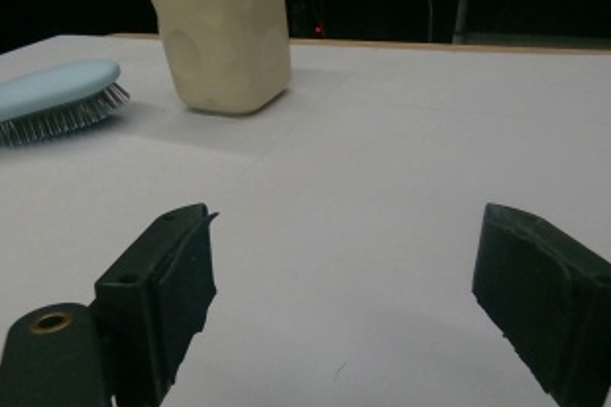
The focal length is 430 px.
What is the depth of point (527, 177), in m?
0.237
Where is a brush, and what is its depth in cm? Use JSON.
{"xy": [46, 105], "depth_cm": 31.9}
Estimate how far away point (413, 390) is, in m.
0.141
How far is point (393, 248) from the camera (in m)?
0.199
